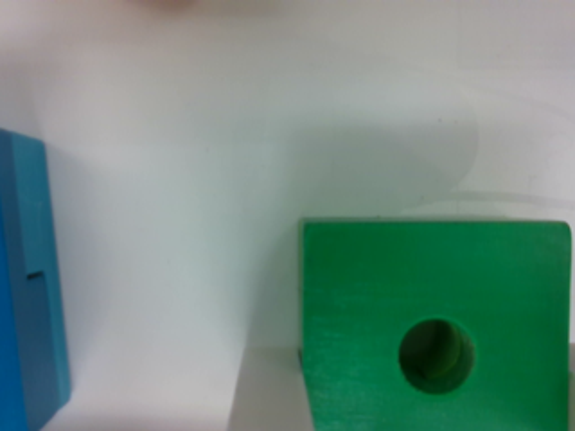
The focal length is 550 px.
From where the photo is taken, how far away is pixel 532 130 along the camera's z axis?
0.499 feet

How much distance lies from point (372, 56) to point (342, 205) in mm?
41

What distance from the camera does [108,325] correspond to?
15.1 cm

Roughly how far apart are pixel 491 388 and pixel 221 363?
0.070 m

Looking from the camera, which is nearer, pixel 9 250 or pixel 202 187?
pixel 9 250

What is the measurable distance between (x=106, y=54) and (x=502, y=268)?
113 millimetres

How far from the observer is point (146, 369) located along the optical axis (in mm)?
152

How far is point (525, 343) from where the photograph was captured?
0.406ft

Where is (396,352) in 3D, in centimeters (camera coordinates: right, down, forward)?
(2.4, 3.1, 12.4)

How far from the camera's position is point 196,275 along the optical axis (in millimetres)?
151

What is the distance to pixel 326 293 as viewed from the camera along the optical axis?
0.404ft

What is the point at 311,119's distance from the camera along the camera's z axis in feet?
0.493

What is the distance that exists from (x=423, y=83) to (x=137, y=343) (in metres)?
0.105

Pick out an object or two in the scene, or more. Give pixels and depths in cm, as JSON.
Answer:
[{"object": "green block", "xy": [378, 297], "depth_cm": 12.3}, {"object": "blue block", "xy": [27, 277], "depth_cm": 13.0}]

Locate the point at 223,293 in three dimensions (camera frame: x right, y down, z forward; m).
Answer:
(-0.018, 0.022, 0.152)

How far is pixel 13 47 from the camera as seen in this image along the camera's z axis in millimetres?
147
